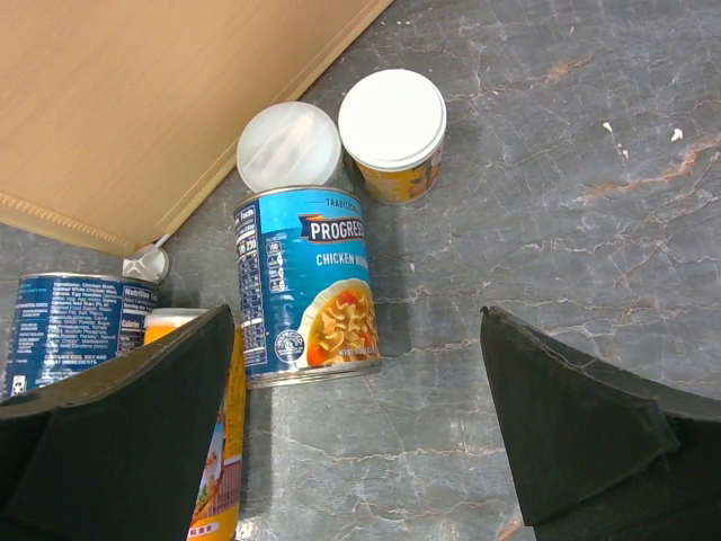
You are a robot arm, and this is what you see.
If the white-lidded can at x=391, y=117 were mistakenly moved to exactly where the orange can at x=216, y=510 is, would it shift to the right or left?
left
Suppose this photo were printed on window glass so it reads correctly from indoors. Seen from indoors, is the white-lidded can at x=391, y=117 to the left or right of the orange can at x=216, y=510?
right
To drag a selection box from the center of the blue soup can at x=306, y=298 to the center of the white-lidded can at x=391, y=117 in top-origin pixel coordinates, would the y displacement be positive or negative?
negative
